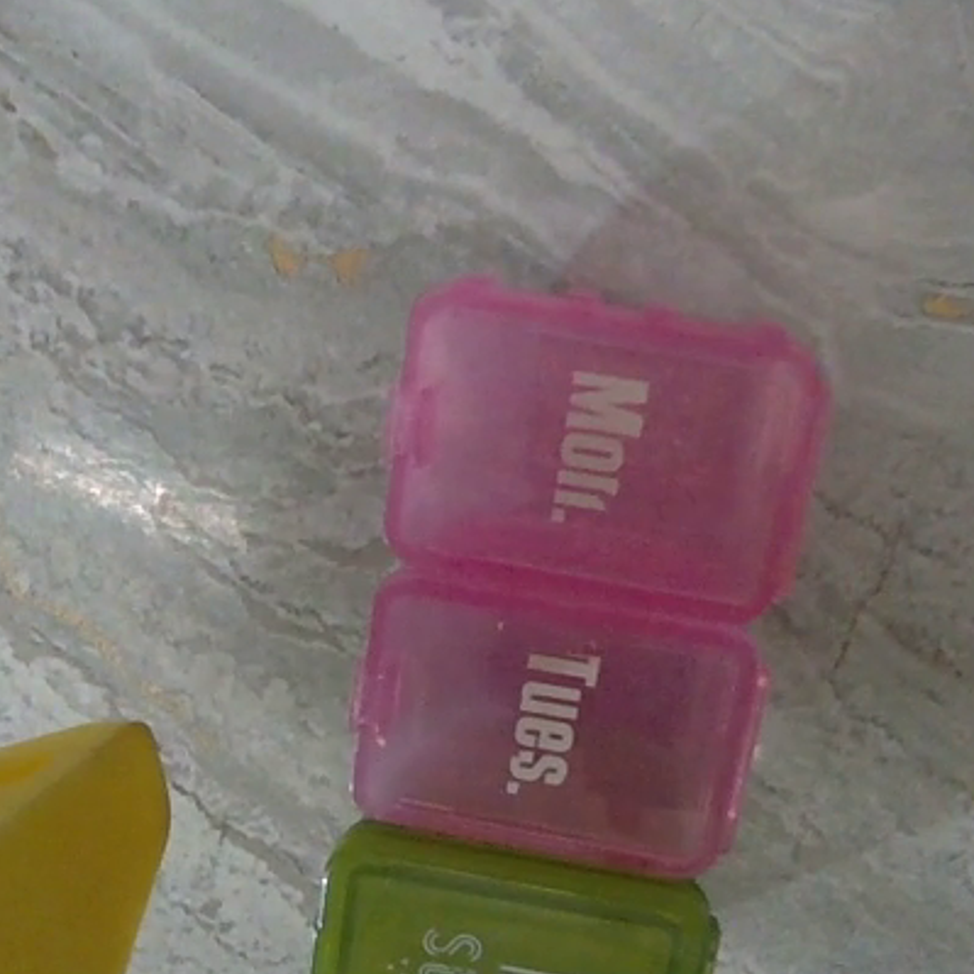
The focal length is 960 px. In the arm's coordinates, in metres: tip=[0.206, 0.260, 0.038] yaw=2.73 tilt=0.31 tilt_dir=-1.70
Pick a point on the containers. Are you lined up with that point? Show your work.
Containers: at (596, 474)
Going straight down, the gripper lands at: (577, 751)
Error right in the picture ≈ 0.003 m
Error up in the picture ≈ 0.029 m
Picture right, in the arm's axes = (cos(yaw), sin(yaw)) = (cos(2.73), sin(2.73)) = (-0.916, 0.400)
Picture up, in the arm's axes = (-sin(yaw), cos(yaw)) = (-0.400, -0.916)
Move = error right × picture right + error up × picture up = 0.003 × (-0.916, 0.400) + 0.029 × (-0.400, -0.916) = (-0.014, -0.025) m
New position = tip + move = (0.206, 0.260) + (-0.014, -0.025) = (0.192, 0.235) m
Length of the move = √((-0.014)² + (-0.025)²) = 0.029 m
Lined up (within 0.02 m)? 0.029 ≥ 0.02, so no
